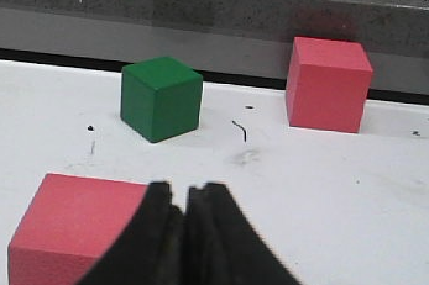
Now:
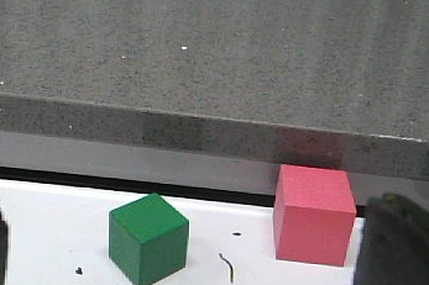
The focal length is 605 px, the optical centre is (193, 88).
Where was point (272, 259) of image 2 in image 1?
[285, 126]
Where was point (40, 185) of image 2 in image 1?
[48, 65]
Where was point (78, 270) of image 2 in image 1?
[89, 128]
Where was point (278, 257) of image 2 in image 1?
[292, 124]
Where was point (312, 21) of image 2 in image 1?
out of view
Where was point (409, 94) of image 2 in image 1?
out of view
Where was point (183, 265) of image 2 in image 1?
[196, 127]
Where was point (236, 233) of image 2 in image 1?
[249, 107]
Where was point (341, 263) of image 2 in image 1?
[356, 129]
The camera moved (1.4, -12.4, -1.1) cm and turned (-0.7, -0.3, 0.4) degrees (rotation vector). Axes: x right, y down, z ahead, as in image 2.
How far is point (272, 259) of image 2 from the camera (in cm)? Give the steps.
Same point in image 1: (285, 126)
Lens distortion: small
Corrected for the turn = (285, 126) rotated by (0.7, 0.3, -0.4) degrees = (288, 118)
Shift in y = 118 - 259 = -141 px
Pixels from centre = 118 - 88 = 30 px
Depth = (focal length · move down - pixels from centre · move ahead) / shift = (605 · (-12.4) - 30 · (-1.1)) / (-141) = (-7502 - (-33)) / (-141) = -7469 / (-141) = 53.0 cm
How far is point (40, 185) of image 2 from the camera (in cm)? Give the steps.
Same point in image 1: (48, 65)
Lens distortion: small
Corrected for the turn = (48, 65) rotated by (0.7, 0.3, -0.4) degrees = (51, 59)
Shift in y = 59 - 185 = -126 px
Pixels from centre = 59 - 88 = -29 px
Depth = (focal length · move down - pixels from centre · move ahead) / shift = (605 · (-12.4) - (-29) · (-1.1)) / (-126) = (-7502 - 31.9) / (-126) = -7533.9 / (-126) = 59.8 cm
